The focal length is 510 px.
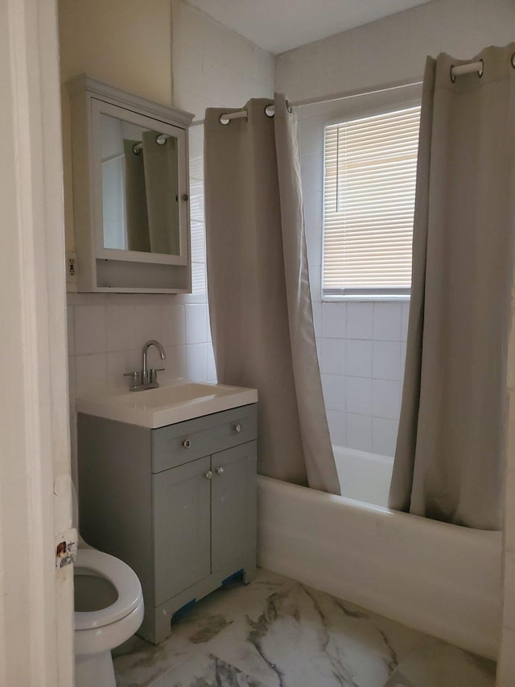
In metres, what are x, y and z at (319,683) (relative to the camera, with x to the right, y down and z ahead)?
(0.19, 1.07, 1.60)

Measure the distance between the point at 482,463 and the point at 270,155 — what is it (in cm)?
148

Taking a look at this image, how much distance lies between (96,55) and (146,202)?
1.93 ft

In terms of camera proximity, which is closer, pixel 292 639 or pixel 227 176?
pixel 292 639

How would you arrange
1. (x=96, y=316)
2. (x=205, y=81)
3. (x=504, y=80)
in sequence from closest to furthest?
(x=504, y=80) < (x=96, y=316) < (x=205, y=81)

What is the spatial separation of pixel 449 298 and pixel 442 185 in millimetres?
395

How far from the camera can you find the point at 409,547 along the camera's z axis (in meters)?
1.85

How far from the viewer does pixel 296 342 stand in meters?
2.12

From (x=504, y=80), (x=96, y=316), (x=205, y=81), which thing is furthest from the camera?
(x=205, y=81)

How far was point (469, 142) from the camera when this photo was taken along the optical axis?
5.77 feet

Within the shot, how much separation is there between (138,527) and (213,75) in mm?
2170

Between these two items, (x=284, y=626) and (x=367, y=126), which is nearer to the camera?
(x=284, y=626)

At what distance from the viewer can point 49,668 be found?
716 mm

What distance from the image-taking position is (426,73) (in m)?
1.79

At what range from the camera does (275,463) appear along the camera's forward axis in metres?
2.28

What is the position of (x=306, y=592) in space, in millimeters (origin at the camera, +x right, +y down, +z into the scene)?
(200, 1020, 2080)

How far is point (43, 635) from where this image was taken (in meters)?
0.70

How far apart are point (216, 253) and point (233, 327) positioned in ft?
1.12

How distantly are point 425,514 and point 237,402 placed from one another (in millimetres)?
831

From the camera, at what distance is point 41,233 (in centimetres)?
66

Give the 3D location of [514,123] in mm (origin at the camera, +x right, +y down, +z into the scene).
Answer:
(839, -717, 1656)

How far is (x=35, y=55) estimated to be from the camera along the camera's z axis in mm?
638

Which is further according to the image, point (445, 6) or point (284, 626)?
point (445, 6)
